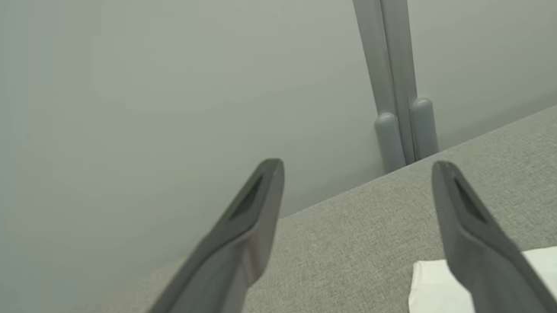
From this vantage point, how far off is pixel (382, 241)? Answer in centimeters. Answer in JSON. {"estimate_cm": 28.8}
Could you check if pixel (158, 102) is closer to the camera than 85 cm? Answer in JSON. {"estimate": true}
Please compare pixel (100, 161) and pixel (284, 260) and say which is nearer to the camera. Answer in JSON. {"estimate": "pixel (284, 260)"}
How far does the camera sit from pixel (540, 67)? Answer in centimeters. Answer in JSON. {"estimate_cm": 59.1}
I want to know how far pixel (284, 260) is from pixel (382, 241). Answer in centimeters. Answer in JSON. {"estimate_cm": 8.2}
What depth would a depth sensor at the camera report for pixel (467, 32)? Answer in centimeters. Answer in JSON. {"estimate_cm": 53.8}
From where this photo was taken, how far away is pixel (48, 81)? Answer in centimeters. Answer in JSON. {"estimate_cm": 51.6}
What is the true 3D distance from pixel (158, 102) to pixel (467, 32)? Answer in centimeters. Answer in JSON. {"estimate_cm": 47.4}
